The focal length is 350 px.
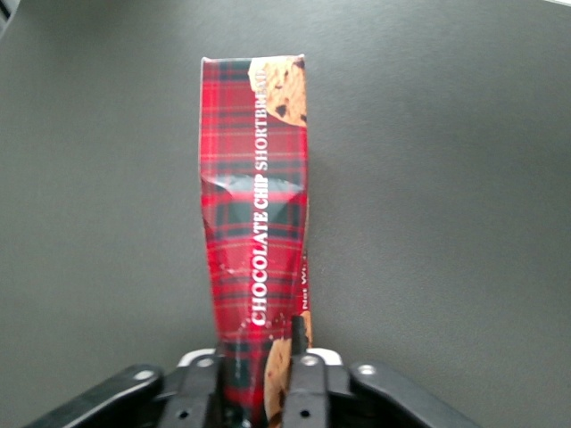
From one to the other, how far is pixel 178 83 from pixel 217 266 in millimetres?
162

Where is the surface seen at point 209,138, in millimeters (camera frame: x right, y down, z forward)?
(-30, -30, 130)

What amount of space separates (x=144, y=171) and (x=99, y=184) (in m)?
0.03

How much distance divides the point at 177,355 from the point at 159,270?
48mm

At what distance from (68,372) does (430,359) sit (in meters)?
0.20

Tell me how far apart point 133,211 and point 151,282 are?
45 mm

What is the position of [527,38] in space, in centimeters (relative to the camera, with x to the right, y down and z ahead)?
(15.9, -12.0, 22.9)

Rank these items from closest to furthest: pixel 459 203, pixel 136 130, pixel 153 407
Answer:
1. pixel 153 407
2. pixel 459 203
3. pixel 136 130

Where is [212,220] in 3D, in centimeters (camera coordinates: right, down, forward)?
(-2.7, 0.1, 12.3)

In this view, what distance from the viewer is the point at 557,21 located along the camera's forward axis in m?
0.23

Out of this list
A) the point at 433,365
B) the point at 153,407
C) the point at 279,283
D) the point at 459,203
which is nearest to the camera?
the point at 153,407

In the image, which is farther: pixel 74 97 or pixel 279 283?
pixel 74 97

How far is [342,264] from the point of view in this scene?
0.644 feet

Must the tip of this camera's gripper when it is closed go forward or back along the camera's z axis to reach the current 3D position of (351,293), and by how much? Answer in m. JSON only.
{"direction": "forward", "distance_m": 0.029}

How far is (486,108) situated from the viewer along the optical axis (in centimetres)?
21.8

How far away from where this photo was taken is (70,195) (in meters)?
0.21

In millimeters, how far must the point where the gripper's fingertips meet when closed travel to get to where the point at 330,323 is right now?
43

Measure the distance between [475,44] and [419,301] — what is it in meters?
0.18

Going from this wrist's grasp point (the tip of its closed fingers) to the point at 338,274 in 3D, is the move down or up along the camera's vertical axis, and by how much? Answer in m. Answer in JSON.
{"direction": "up", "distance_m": 0.021}

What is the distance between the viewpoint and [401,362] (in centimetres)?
18.2

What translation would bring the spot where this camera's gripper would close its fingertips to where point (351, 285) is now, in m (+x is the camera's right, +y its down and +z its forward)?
(0.047, -0.015, 0.030)

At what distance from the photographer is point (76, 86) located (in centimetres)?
23.4

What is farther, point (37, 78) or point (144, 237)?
point (37, 78)

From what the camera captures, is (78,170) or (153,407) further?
(78,170)

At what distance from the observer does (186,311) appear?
0.640 ft

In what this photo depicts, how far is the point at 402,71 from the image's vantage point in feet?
0.74

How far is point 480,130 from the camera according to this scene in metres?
0.21
